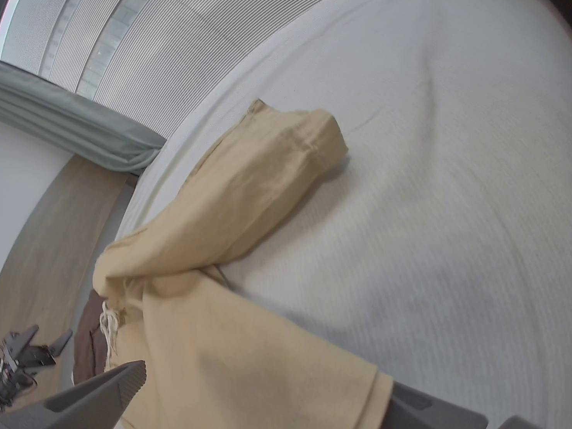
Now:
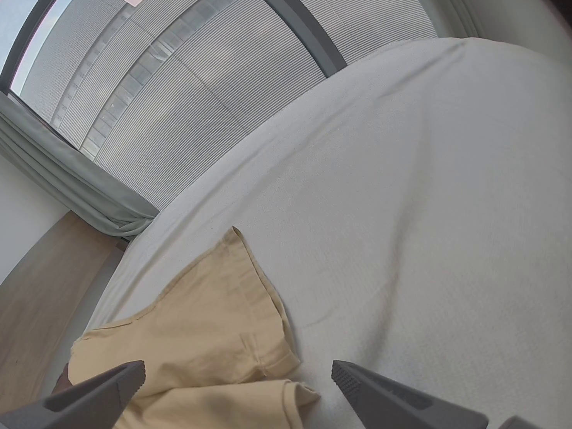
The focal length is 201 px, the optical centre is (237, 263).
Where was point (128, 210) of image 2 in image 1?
[135, 142]
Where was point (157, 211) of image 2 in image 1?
[164, 139]
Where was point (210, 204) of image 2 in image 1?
[225, 103]
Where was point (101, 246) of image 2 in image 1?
[112, 183]
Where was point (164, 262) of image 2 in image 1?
[182, 163]
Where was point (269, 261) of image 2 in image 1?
[302, 103]
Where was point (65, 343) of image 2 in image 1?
[88, 280]
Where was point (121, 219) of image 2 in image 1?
[129, 153]
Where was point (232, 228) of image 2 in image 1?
[258, 100]
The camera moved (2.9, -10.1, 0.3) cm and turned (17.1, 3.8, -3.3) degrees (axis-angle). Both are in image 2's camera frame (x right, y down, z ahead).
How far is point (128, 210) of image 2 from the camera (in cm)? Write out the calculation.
In image 1: (135, 142)
Lens distortion: too large to triangulate
Estimated depth ≈ 112.5 cm
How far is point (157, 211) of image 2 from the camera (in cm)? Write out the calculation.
In image 1: (164, 139)
Lens distortion: too large to triangulate
Estimated depth ≈ 122.2 cm
